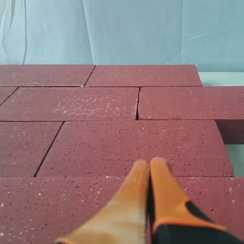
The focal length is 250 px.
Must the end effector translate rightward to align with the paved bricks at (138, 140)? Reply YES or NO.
NO.
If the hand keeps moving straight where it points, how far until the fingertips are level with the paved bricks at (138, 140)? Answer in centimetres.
21.5cm.
